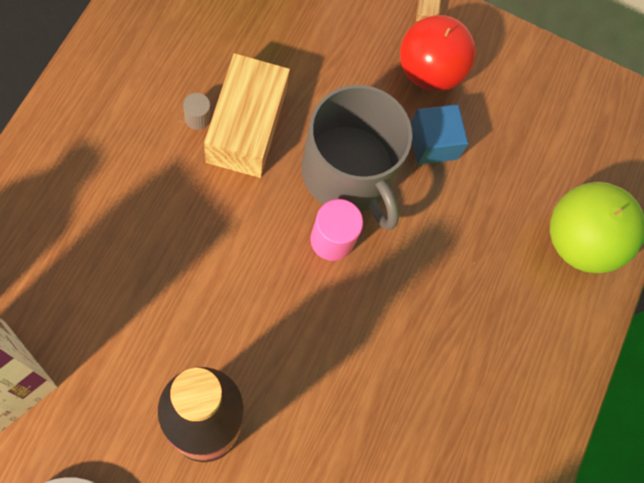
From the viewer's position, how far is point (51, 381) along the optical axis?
0.70 metres

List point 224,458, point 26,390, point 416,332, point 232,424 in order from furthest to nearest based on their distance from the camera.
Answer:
point 416,332 > point 224,458 > point 26,390 > point 232,424

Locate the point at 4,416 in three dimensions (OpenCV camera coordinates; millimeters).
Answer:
(-255, 140, 666)

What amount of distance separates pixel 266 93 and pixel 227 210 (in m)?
0.11

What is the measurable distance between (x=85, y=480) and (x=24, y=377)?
109mm

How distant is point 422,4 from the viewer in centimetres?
84.9

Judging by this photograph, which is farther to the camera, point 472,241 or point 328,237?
point 472,241

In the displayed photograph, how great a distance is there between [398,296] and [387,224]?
7.3cm

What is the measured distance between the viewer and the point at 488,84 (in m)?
0.85

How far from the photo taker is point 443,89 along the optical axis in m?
0.81

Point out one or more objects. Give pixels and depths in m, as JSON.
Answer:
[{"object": "cylinder", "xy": [336, 229], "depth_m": 0.722}, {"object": "bottle", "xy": [201, 414], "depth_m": 0.493}]

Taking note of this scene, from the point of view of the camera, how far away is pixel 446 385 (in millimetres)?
749

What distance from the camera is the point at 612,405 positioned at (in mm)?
1350

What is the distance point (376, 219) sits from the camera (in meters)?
0.76

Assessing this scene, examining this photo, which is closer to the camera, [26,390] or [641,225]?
[26,390]

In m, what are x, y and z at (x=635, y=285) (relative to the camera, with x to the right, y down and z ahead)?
(0.301, 0.042, 0.798)

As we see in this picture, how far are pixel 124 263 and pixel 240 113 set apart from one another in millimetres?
172

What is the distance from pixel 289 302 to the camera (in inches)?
29.76
